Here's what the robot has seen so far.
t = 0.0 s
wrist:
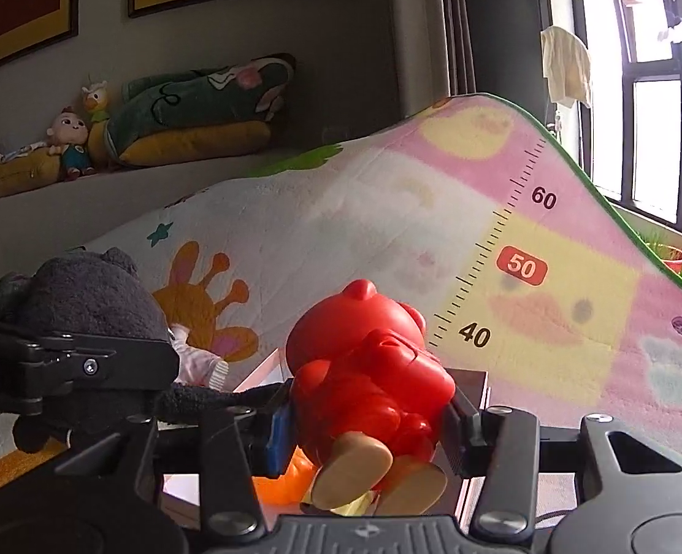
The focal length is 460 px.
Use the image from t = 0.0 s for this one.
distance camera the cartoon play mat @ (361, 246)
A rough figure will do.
That's 527 millimetres.
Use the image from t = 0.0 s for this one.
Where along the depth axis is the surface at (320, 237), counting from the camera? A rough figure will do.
Maybe 538 millimetres.
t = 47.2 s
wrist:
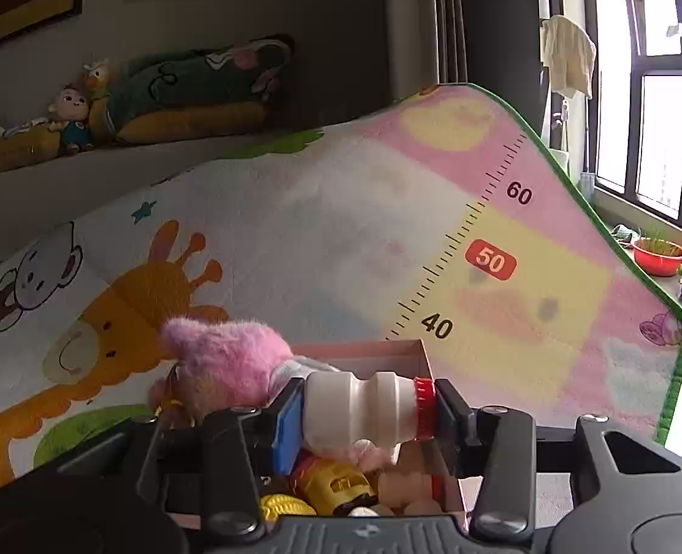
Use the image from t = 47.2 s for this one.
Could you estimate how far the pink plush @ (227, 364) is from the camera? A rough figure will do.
293 millimetres or so.
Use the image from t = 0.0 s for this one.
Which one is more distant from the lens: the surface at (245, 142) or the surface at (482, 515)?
The surface at (245, 142), I'd say.
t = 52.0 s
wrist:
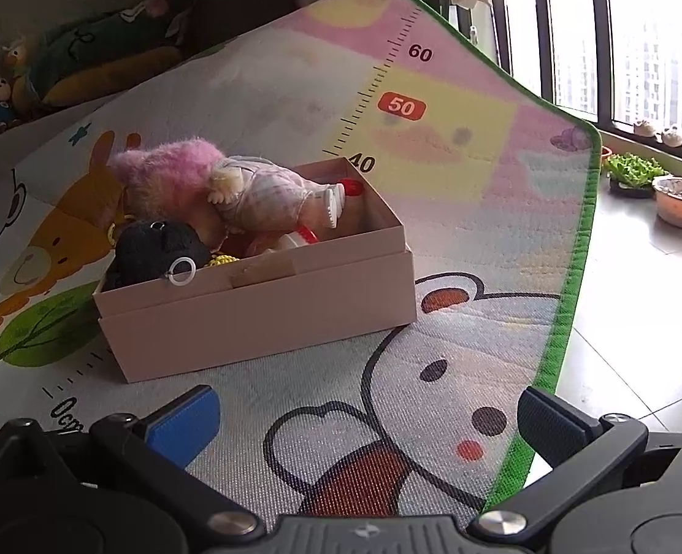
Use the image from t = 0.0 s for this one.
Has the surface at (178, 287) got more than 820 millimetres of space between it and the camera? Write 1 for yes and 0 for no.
0
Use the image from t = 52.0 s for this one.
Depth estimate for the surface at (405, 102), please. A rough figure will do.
Depth: 543 millimetres.
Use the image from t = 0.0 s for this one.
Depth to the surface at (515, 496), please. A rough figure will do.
About 60 millimetres from the camera.
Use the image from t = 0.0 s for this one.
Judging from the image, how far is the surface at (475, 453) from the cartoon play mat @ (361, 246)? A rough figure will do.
I get 441 millimetres.
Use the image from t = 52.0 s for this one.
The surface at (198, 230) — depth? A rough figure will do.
316 millimetres.
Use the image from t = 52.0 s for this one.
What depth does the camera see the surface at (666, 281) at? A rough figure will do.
It's 1215 millimetres away.
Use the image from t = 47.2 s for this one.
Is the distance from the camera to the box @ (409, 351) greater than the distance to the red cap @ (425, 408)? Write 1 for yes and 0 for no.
1
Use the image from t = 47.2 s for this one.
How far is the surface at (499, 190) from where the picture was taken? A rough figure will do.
It's 532 millimetres away.
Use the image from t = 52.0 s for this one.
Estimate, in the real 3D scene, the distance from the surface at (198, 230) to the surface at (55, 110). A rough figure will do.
1154 millimetres or so.
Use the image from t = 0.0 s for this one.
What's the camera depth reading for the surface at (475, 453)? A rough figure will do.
Maybe 92 millimetres.
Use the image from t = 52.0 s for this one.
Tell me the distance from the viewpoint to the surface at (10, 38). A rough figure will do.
Approximately 1100 millimetres.
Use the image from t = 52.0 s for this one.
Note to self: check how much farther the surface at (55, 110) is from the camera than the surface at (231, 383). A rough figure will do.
812 millimetres behind.
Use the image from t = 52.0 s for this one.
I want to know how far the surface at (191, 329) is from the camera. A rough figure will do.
It's about 270 millimetres away.
